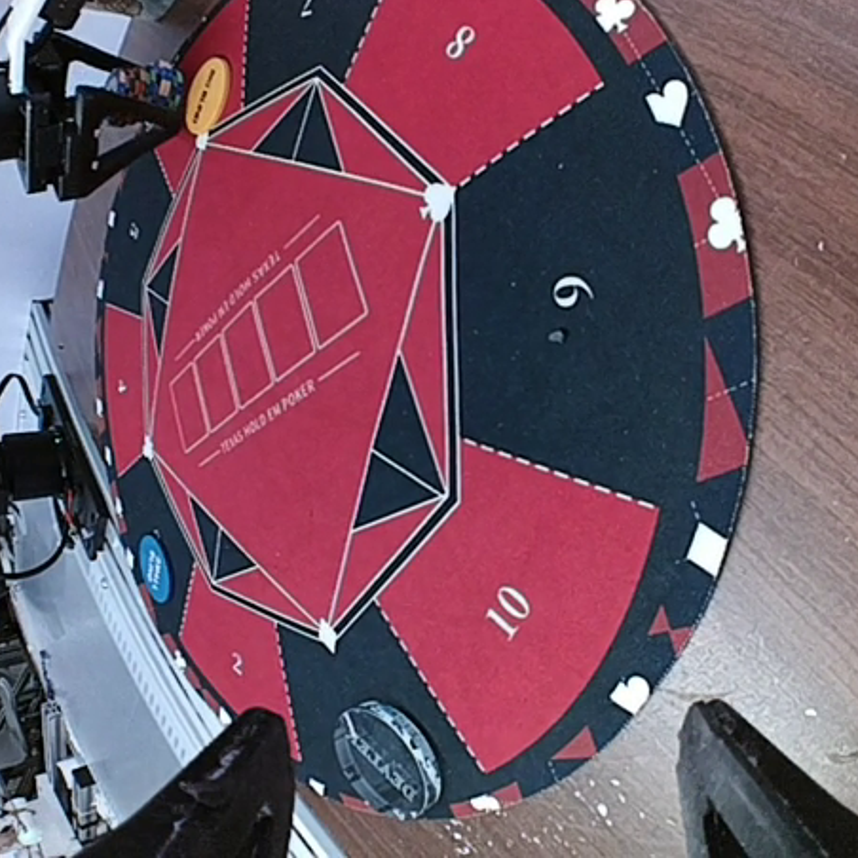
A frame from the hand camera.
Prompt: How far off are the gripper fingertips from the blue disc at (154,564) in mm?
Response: 393 mm

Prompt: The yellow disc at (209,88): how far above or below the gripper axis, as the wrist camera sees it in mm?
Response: up: 124 mm

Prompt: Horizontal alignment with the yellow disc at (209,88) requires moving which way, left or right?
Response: left

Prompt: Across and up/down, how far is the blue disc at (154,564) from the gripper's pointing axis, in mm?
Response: left: 227 mm, then down: 183 mm

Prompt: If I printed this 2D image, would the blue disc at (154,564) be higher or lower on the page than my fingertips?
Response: higher

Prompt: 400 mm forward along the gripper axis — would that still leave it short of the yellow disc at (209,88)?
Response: nope

